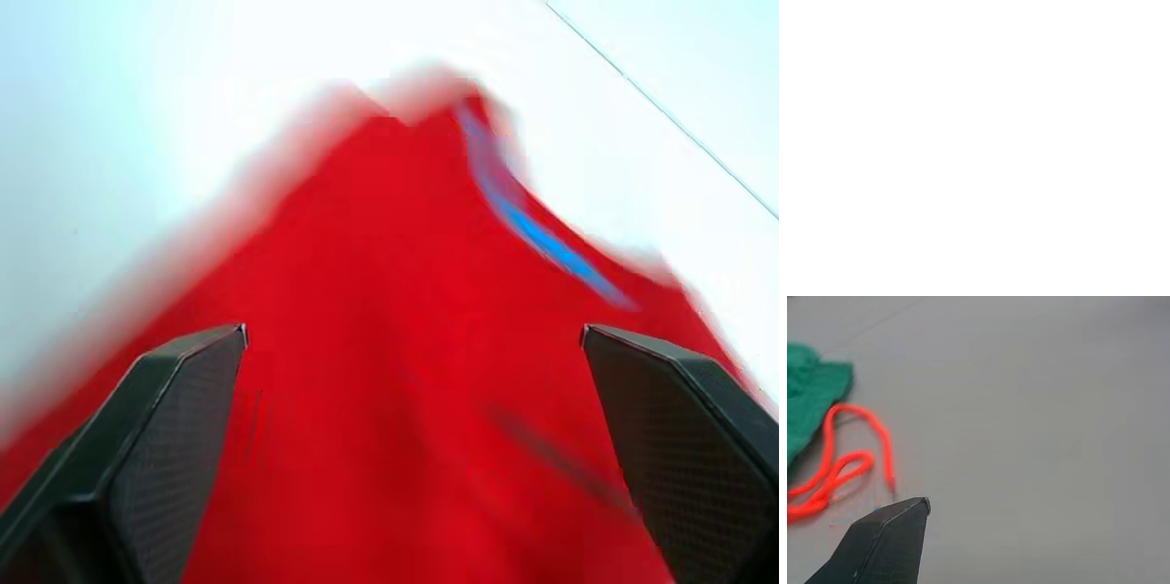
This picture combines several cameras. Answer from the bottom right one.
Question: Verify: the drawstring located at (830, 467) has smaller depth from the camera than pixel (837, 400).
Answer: yes

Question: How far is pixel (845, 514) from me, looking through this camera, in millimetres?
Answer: Looks like 223 mm.

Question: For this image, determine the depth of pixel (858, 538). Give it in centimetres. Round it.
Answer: 7 cm, roughly.

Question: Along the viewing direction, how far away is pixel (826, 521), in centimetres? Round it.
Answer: I'd say 22 cm.

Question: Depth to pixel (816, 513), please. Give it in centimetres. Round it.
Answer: I'd estimate 23 cm.

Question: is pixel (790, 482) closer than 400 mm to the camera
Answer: yes

